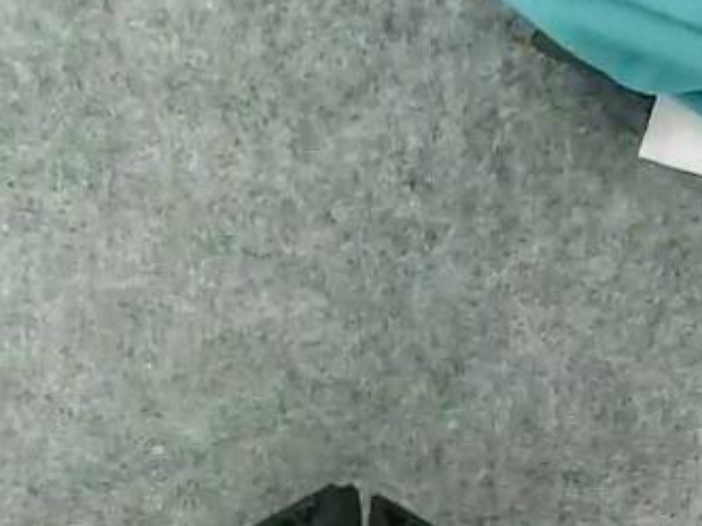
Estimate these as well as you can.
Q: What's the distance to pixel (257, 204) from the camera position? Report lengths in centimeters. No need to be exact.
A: 22 centimeters.
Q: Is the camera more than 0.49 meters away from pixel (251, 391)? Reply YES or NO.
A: NO.
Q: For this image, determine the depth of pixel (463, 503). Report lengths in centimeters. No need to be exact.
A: 23 centimeters.
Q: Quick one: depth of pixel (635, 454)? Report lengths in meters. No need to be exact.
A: 0.23 meters.
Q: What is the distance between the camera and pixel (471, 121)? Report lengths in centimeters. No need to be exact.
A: 21 centimeters.
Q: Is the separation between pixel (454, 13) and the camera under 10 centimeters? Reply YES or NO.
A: NO.
